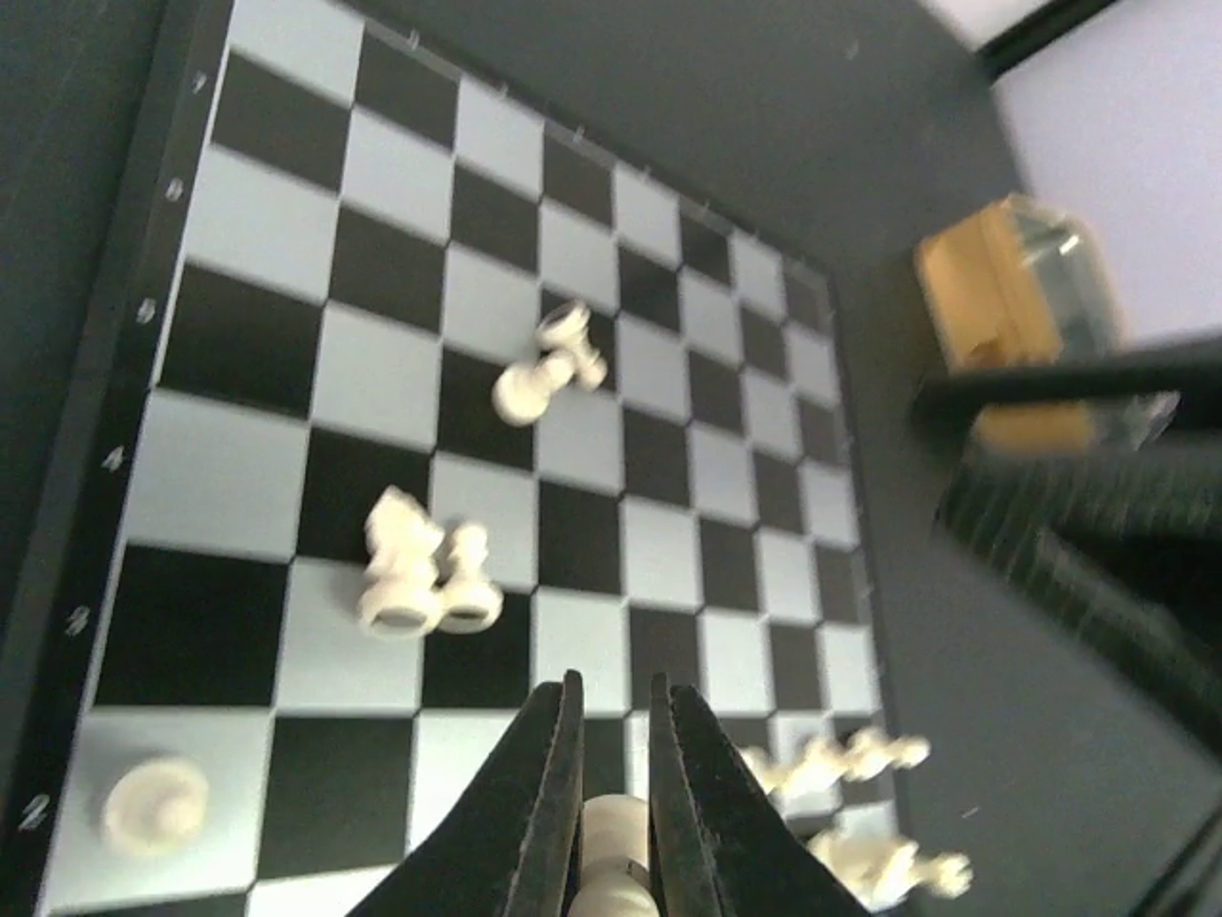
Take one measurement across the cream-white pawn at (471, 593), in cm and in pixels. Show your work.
Physical size ≈ 2.6 cm
Edges: (468, 631), (479, 525)
Apparent size = √((479 - 468)² + (631 - 525)²) = 107 px
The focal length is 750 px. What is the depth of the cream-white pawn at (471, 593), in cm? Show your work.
Distance = focal length · physical size / apparent size = 750 · 2.6 / 107 = 18.2 cm
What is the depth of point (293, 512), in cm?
16.5
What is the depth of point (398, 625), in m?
0.17
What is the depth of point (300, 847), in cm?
14.7
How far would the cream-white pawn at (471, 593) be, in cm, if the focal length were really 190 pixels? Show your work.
Distance = focal length · physical size / apparent size = 190 · 2.6 / 107 = 4.6 cm
